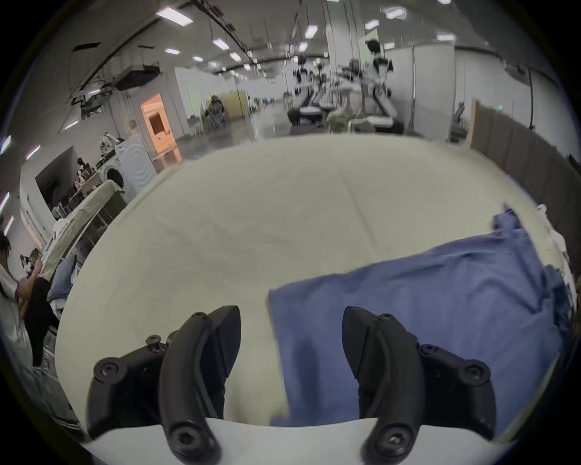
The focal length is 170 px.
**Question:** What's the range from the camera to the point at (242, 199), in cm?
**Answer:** 34 cm

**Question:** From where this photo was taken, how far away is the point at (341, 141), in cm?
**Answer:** 57 cm

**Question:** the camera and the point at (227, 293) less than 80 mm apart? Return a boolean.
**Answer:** false

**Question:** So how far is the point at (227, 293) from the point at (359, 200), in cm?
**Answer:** 26 cm

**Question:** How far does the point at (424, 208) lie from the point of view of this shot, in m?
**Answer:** 0.26 m

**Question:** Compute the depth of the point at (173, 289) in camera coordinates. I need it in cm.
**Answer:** 20 cm

